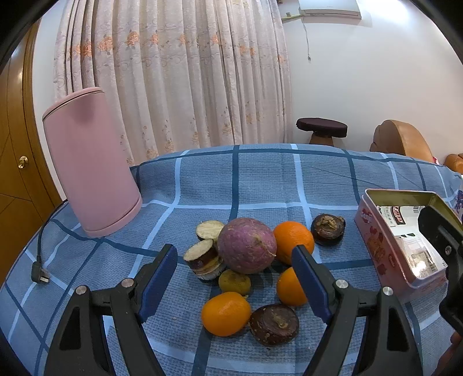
Operator: I want to know how far the tall pink kettle located at (x=102, y=192) is from the camera. (in centimeters)
Robot: ~21.4 cm
Operator: I want to know how far the dark wrinkled fruit located at (x=274, y=324) is from the camera. (in centimeters)
Robot: ~10.1 cm
Operator: I want to know how far the stool located at (x=325, y=130) is from the camera. (in centimeters)
Robot: ~163.4 cm
Operator: I want to know how far the purple round fruit located at (x=246, y=244) is from the camera. (in centimeters)
Robot: ~13.0 cm
